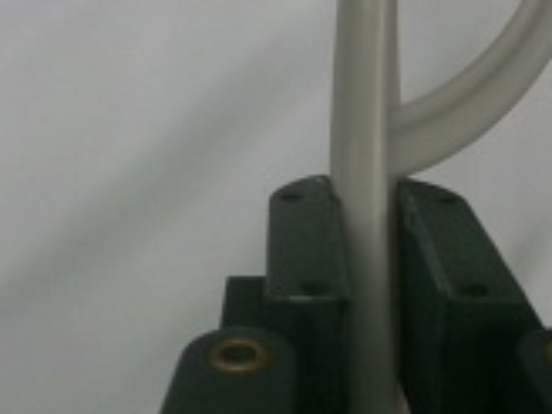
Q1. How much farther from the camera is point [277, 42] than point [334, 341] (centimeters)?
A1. 15.9 cm

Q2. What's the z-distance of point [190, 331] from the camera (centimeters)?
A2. 19.7 cm

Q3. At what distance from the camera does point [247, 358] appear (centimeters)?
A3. 6.7 cm

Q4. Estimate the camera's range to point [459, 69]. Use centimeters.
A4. 23.2 cm

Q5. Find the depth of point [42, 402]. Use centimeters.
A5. 18.9 cm

